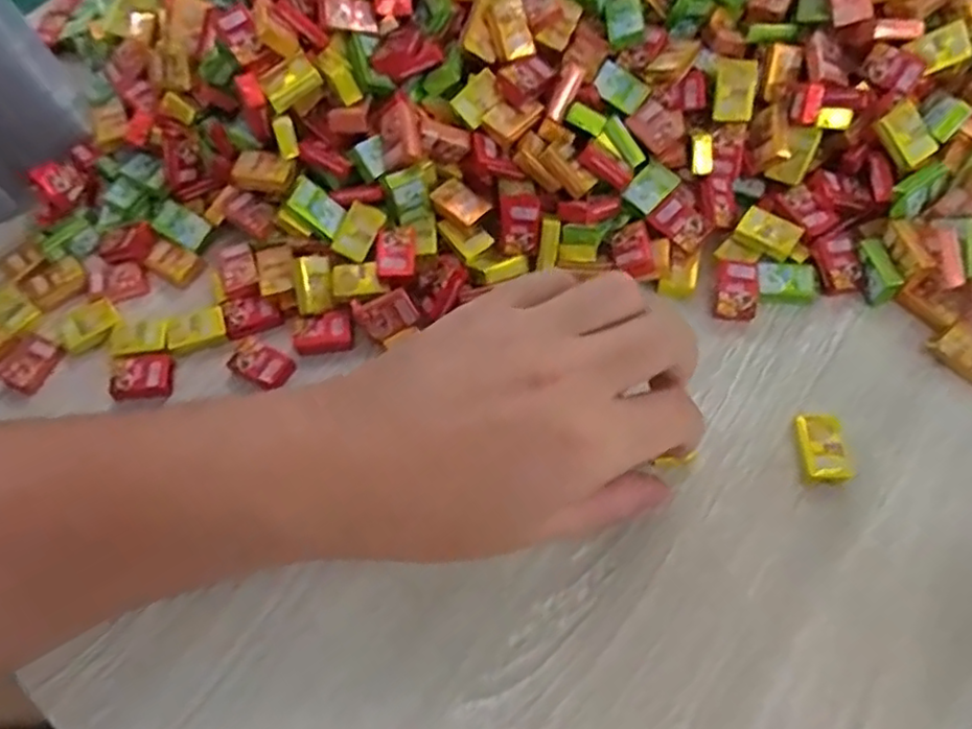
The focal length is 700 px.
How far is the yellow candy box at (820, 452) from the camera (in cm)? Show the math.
Opposite edges: (822, 413), (822, 482)
Actual size: about 2.8 cm
Size in the image = 482 - 413 = 69 px
Distance from the camera = focal length * actual size / size in the image = 700 * 2.8 / 69 = 28.4 cm
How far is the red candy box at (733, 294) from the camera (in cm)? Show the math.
Opposite edges: (735, 261), (735, 320)
Actual size: about 2.7 cm
Size in the image = 320 - 261 = 59 px
Distance from the camera = focal length * actual size / size in the image = 700 * 2.7 / 59 = 32.0 cm
